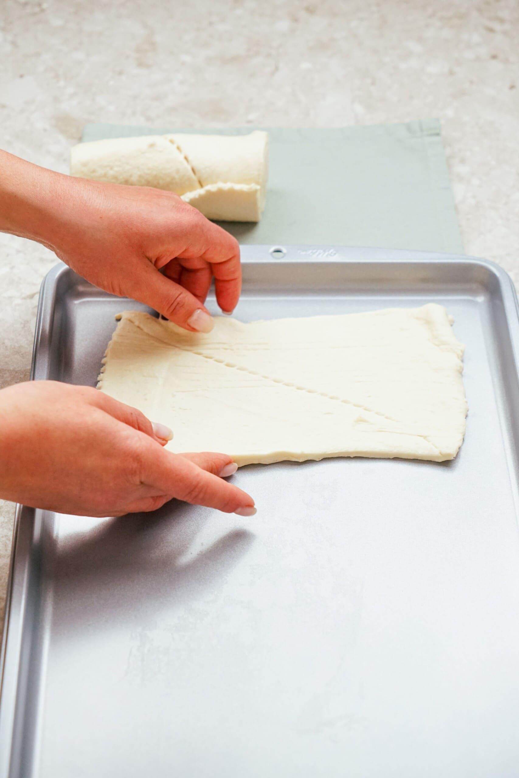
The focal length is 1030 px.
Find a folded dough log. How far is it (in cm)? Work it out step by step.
Pixel: (185, 169)
Opposite edges: (71, 153), (266, 180)
Span in pixels = sqrt((266 - 71)^2 + (180 - 153)^2) = 197 px
True span ≈ 12.4 cm
Depth = focal length * true span / span in pixels = 1030 * 12.4 / 197 = 64.8 cm
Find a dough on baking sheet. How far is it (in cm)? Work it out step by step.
Pixel: (297, 384)
Opposite edges: (101, 378), (462, 390)
Span in pixels = sqrt((462 - 101)^2 + (390 - 378)^2) = 361 px
True span ≈ 21.1 cm
Depth = focal length * true span / span in pixels = 1030 * 21.1 / 361 = 60.2 cm
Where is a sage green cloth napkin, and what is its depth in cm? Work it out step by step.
Pixel: (346, 184)
Opposite edges: (85, 138), (452, 200)
Span in pixels = sqrt((452 - 85)^2 + (200 - 138)^2) = 372 px
True span ≈ 25.2 cm
Depth = focal length * true span / span in pixels = 1030 * 25.2 / 372 = 69.8 cm
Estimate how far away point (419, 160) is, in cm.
71.7
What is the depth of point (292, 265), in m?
0.643
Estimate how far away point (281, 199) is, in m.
0.698
